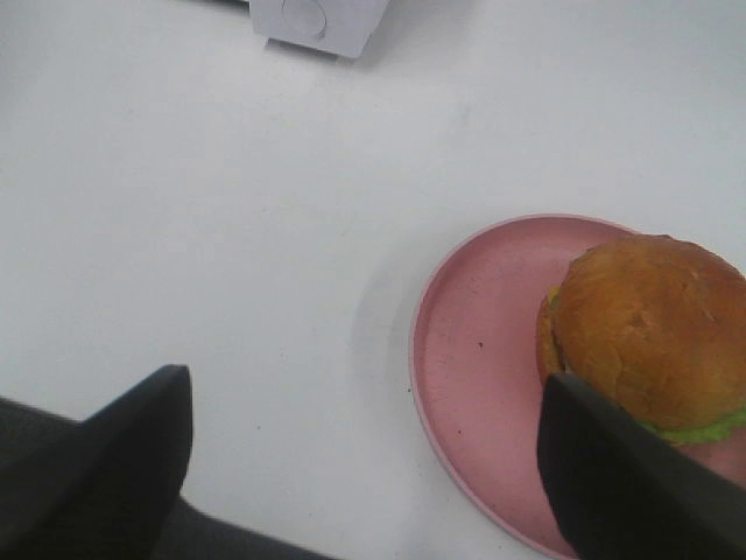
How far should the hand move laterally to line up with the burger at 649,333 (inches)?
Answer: right by 5.0 in
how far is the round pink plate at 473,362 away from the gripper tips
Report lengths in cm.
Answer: around 23.9 cm
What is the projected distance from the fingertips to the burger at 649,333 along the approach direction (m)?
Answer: around 0.130 m
